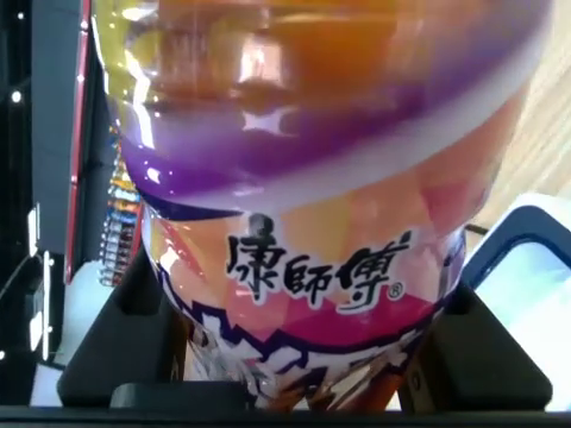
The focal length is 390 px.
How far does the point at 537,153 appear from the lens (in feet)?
1.067

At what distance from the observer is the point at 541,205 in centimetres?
29.6

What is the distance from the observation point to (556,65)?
13.05 inches

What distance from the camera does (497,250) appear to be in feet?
1.050

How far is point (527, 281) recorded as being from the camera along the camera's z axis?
0.287 m

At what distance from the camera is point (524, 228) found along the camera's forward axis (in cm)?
30.2

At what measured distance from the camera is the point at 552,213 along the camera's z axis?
0.941ft
